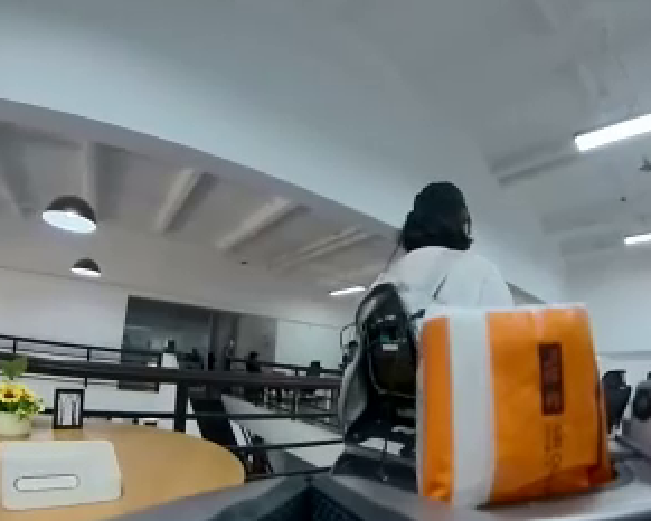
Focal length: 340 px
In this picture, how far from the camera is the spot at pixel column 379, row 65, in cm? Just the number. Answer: 277
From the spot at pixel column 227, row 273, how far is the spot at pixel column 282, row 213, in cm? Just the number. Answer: 204
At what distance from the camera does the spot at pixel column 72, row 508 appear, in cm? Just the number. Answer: 40
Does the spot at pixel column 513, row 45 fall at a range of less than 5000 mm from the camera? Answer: yes
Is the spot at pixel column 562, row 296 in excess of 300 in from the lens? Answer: no
